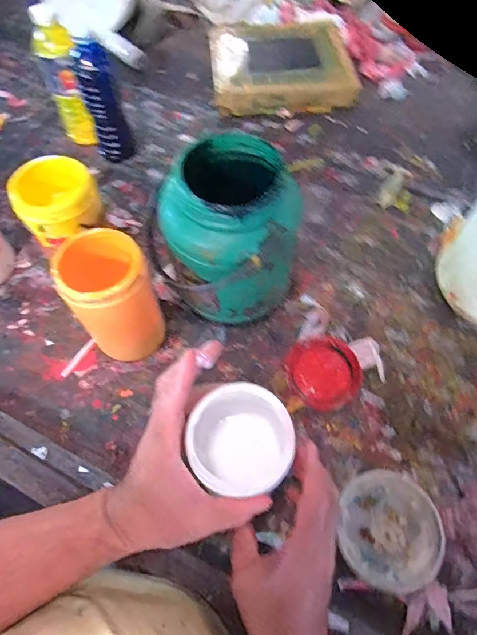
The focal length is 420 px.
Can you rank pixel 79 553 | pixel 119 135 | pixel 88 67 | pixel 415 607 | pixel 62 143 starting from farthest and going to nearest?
1. pixel 62 143
2. pixel 119 135
3. pixel 88 67
4. pixel 415 607
5. pixel 79 553

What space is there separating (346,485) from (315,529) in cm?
14.1

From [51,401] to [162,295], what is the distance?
0.660 ft

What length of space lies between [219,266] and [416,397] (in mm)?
304

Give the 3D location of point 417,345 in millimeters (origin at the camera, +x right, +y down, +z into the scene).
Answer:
(242, 38, 565)

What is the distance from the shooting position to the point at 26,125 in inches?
31.27

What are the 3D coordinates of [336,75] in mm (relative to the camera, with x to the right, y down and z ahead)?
(177, -440, 755)

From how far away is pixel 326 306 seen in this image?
0.59 meters

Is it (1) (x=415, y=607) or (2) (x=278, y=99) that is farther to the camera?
(2) (x=278, y=99)

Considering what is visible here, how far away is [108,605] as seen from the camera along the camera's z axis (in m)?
0.35

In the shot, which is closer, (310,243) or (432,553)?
(432,553)

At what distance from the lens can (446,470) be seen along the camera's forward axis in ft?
1.60

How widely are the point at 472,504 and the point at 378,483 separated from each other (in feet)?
0.34

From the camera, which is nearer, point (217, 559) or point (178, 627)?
point (178, 627)

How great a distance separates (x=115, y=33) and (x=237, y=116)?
1.007 ft

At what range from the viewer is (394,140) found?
75.1cm

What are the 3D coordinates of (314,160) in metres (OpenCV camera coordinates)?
(0.133, -0.273, 0.723)

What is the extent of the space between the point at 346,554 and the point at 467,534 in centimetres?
13.7

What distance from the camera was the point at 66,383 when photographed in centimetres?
54.9

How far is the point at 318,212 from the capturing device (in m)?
0.67

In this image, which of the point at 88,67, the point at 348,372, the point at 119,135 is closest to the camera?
the point at 348,372

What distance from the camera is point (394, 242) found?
0.65 m

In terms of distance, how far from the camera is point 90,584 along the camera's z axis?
38.6 centimetres
